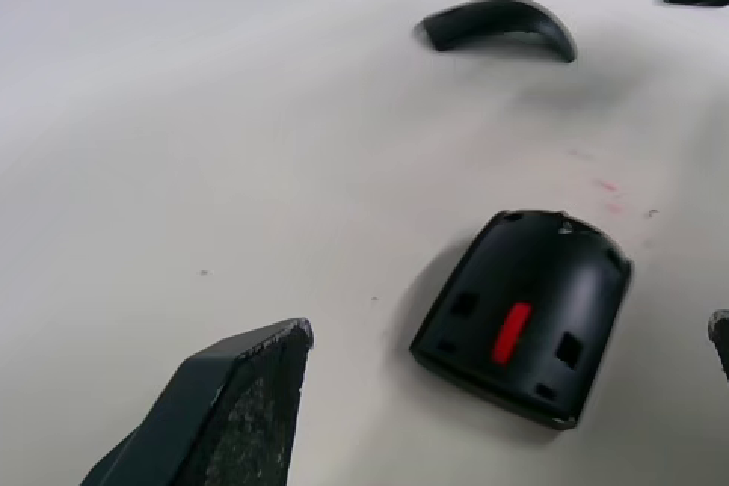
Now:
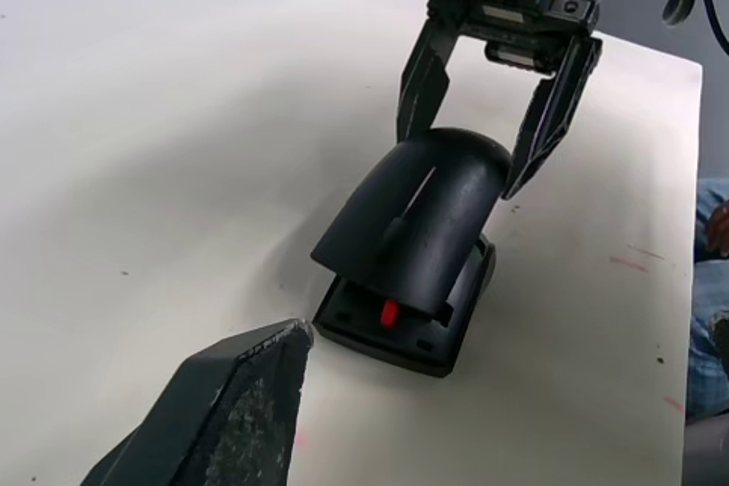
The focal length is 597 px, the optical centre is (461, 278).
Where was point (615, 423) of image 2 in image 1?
out of view
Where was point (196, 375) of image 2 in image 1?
on the gripper
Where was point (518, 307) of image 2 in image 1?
[658, 341]
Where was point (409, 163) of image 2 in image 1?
moved
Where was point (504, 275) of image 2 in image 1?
[642, 299]
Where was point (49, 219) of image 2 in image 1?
[143, 210]
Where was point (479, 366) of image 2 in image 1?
[611, 417]
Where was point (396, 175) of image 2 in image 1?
moved
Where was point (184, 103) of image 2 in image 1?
[292, 83]
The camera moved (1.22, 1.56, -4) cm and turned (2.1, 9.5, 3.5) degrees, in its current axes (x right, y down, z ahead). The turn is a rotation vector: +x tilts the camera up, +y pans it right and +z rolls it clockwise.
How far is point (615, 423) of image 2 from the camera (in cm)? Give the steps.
In image 1: out of view, so can't triangulate
Depth ≈ 23.0 cm
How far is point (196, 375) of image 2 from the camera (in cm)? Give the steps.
In image 1: it moves with the camera, so can't triangulate
Depth ≈ 7.2 cm
